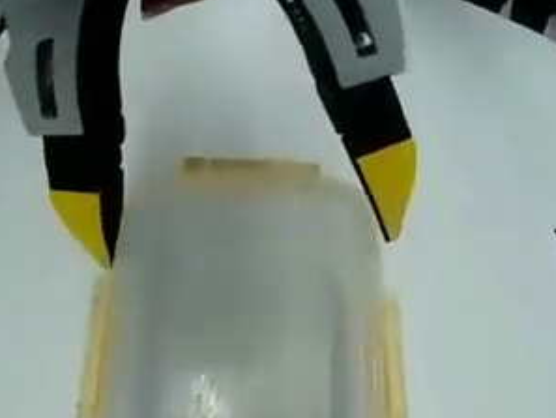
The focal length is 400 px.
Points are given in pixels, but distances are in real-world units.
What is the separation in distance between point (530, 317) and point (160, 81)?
344mm

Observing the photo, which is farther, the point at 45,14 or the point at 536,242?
the point at 536,242

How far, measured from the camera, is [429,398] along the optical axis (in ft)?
0.637

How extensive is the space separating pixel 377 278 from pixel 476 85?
29.7cm

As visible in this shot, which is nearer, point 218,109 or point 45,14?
point 45,14

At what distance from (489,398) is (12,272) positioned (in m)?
0.312

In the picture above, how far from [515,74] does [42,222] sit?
1.818 ft

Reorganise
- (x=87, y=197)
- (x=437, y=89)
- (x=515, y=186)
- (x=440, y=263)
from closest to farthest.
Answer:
(x=87, y=197)
(x=440, y=263)
(x=515, y=186)
(x=437, y=89)

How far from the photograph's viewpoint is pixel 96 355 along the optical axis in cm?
18.4

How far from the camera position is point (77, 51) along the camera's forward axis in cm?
10.5

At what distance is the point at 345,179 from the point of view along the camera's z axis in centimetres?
27.5

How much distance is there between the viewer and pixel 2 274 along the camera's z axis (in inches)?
8.12

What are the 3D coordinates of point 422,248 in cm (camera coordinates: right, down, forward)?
(9.6, 2.2, 25.1)

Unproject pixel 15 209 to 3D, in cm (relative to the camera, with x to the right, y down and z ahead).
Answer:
(-18.2, -1.1, 23.6)

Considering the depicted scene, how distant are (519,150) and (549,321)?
0.580ft

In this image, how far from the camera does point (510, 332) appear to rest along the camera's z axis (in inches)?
8.85

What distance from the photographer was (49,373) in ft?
0.577

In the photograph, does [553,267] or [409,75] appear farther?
[409,75]

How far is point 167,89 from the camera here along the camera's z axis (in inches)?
12.42

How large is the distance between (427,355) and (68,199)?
204 mm

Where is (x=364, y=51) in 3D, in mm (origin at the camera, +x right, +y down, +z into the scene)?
(26, -48, 109)

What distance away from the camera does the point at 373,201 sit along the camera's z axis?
0.459ft

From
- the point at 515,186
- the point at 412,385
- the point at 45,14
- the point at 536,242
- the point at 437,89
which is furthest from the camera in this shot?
the point at 437,89
